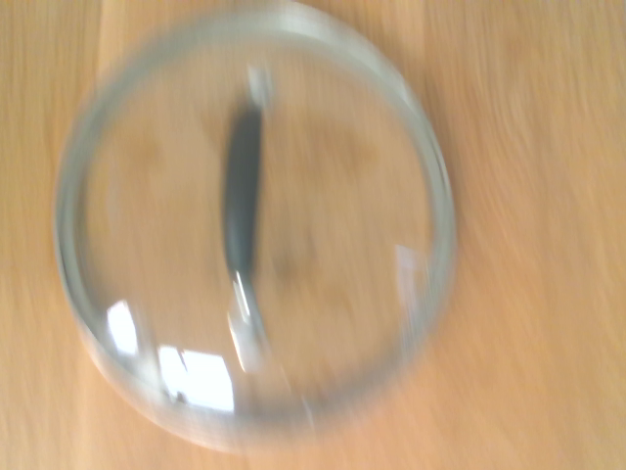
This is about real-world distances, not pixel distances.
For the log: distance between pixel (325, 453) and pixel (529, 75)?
around 19.7 centimetres
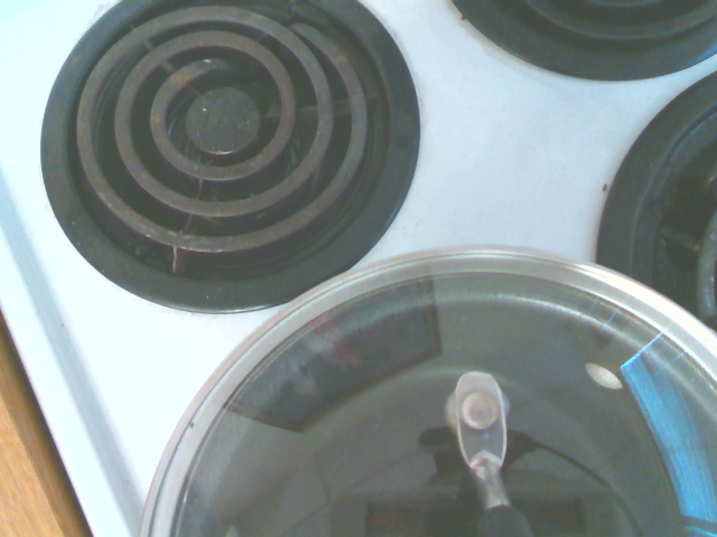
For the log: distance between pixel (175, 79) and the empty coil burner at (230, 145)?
around 4.4 centimetres
